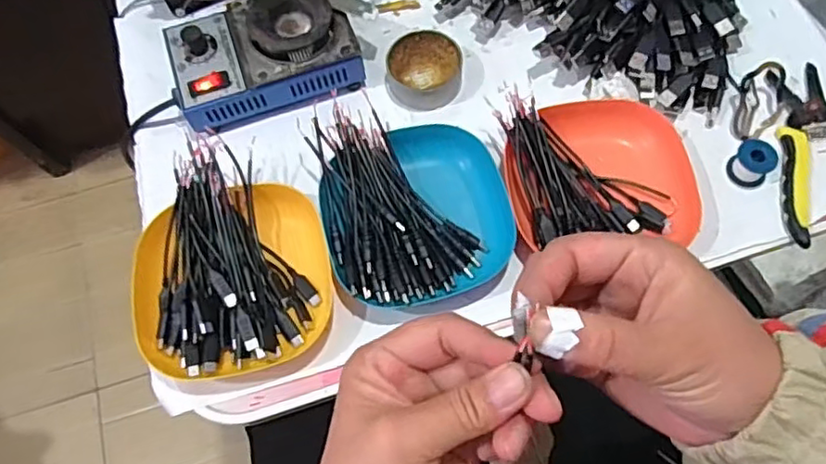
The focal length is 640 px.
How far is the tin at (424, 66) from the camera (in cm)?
54.8
